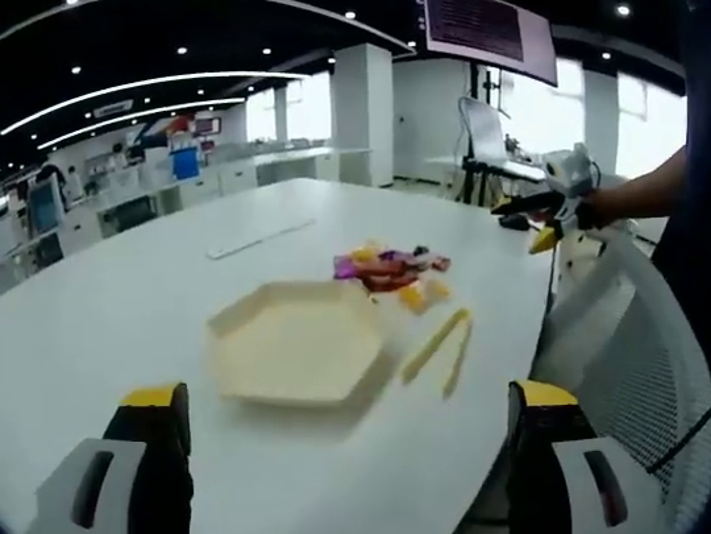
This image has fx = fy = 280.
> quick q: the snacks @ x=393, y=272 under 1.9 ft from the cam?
Yes
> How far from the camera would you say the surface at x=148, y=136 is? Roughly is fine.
About 14 ft from the camera.
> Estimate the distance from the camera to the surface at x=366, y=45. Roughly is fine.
Roughly 11 ft.
